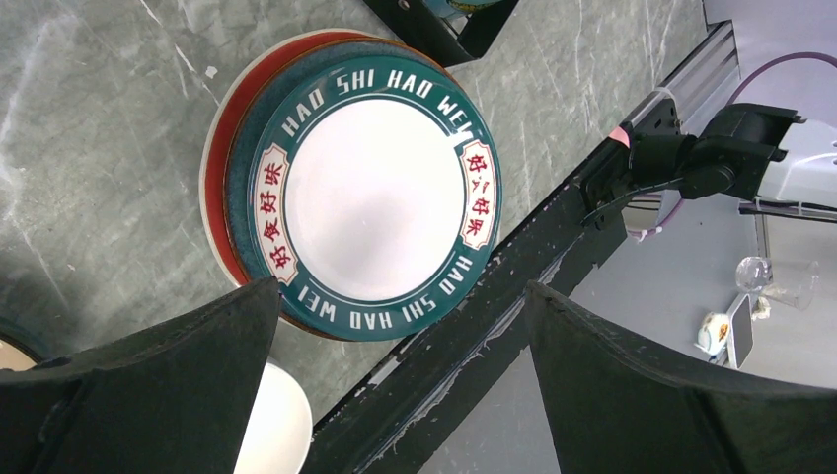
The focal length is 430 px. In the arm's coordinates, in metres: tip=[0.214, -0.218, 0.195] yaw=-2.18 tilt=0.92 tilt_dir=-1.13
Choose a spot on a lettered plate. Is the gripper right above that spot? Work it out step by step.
Lettered plate: pixel (375, 197)
Going straight down, the gripper lands at: (282, 242)
Error right in the picture ≈ 0.071 m
Error up in the picture ≈ 0.028 m
Picture right, in the arm's axes = (cos(yaw), sin(yaw)) = (cos(-2.18), sin(-2.18)) = (-0.572, -0.820)
Picture up, in the arm's axes = (-sin(yaw), cos(yaw)) = (0.820, -0.572)
Move = error right × picture right + error up × picture up = 0.071 × (-0.572, -0.820) + 0.028 × (0.820, -0.572) = (-0.018, -0.074) m
New position = tip + move = (0.214, -0.218) + (-0.018, -0.074) = (0.196, -0.292) m
Distance to move = √((-0.018)² + (-0.074)²) = 0.076 m
Lined up (within 0.02 m)? 0.076 ≥ 0.02, so no
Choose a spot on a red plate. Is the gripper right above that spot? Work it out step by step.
Red plate: pixel (214, 176)
Going straight down, the gripper lands at: (282, 242)
Error right in the picture ≈ -0.037 m
Error up in the picture ≈ 0.041 m
Picture right, in the arm's axes = (cos(yaw), sin(yaw)) = (cos(-2.18), sin(-2.18)) = (-0.572, -0.820)
Picture up, in the arm's axes = (-sin(yaw), cos(yaw)) = (0.820, -0.572)
Move = error right × picture right + error up × picture up = -0.037 × (-0.572, -0.820) + 0.041 × (0.820, -0.572) = (0.055, 0.007) m
New position = tip + move = (0.214, -0.218) + (0.055, 0.007) = (0.269, -0.211) m
Distance to move = √(0.055² + 0.007²) = 0.055 m
Lined up (within 0.02 m)? 0.055 ≥ 0.02, so no
